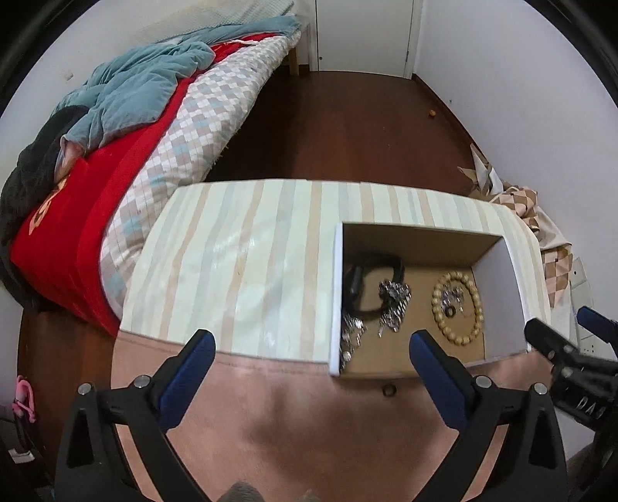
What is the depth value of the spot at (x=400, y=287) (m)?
Depth: 0.212 m.
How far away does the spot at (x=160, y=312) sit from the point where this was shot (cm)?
Around 22.7 cm.
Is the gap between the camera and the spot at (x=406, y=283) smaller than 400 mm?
yep
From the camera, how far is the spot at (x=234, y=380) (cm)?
Estimated at 19.8 cm.
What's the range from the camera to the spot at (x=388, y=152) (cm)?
The spot at (x=388, y=152) sits about 100.0 cm away.
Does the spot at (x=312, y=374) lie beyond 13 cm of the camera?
yep
